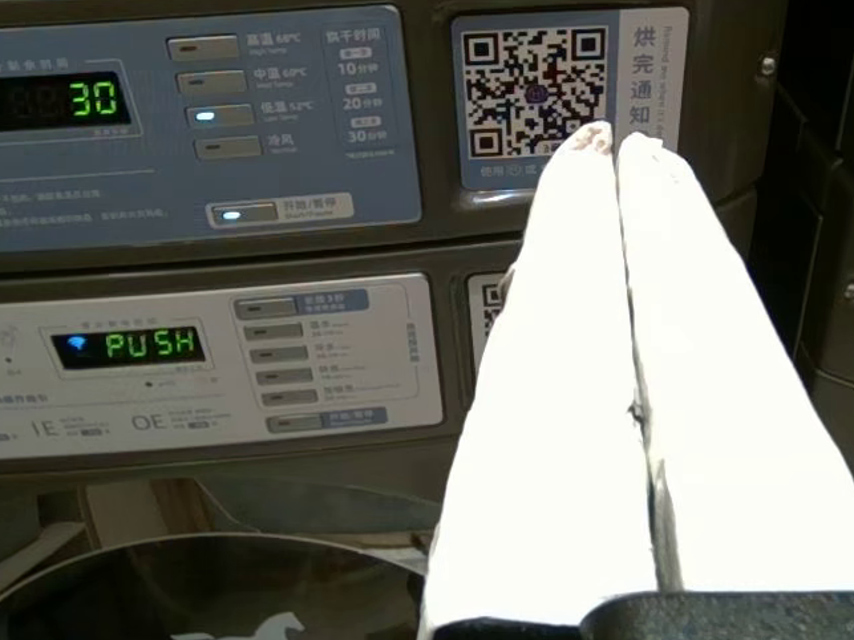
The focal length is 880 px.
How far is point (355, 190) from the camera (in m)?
0.39
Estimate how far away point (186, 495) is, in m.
0.52
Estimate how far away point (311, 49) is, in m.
0.35
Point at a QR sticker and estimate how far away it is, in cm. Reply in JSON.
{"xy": [537, 77], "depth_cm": 37.9}
